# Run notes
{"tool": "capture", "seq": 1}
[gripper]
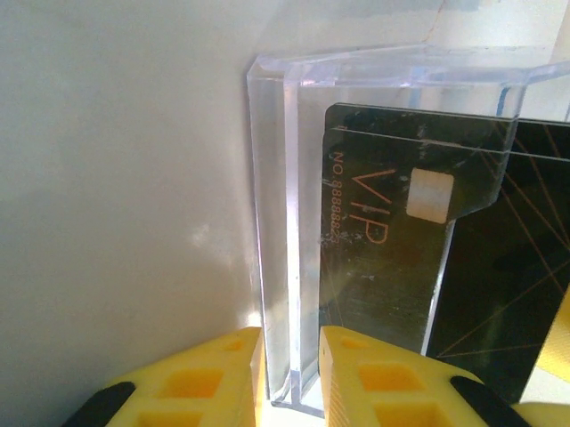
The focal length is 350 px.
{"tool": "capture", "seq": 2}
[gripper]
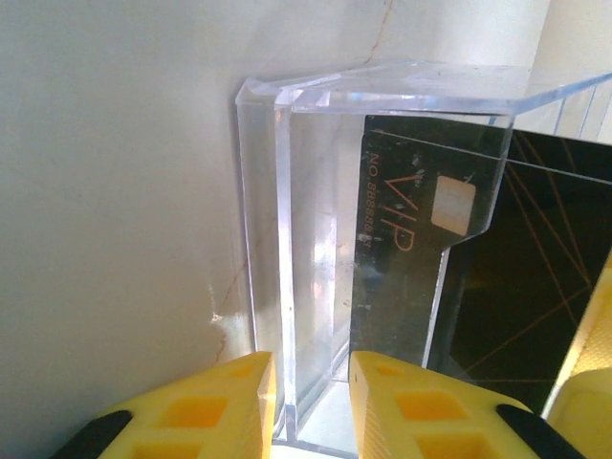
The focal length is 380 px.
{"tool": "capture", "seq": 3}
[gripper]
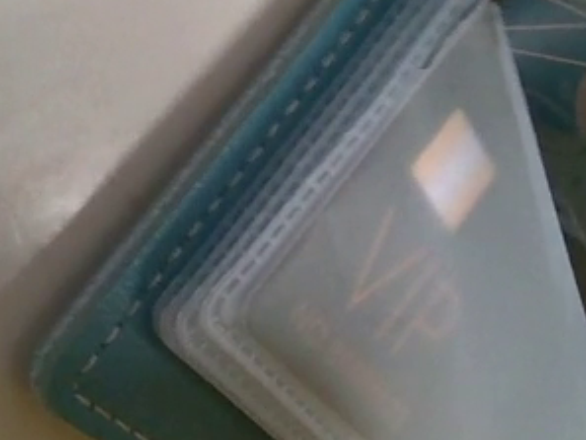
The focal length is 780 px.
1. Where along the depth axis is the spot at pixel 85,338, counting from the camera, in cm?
~6.6 cm
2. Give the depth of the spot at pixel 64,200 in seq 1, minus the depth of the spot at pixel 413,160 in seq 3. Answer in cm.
-3.3 cm
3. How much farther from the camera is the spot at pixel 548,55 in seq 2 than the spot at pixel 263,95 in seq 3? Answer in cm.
44.8 cm
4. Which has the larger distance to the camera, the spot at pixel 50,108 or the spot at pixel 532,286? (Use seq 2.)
the spot at pixel 532,286
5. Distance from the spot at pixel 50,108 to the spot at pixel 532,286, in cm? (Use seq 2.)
~8.9 cm
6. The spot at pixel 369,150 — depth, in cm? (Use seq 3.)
~7.8 cm
